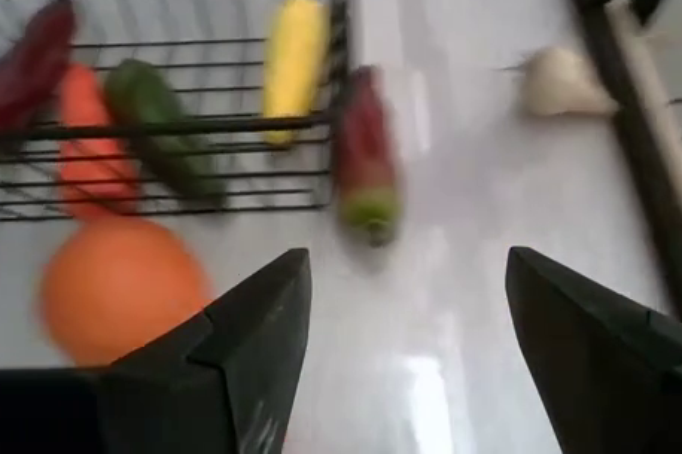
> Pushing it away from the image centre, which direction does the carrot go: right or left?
left
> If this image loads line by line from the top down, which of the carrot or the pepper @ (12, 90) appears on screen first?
the pepper
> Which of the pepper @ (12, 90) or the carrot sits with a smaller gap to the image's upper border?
the pepper
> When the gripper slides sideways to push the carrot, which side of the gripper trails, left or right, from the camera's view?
right
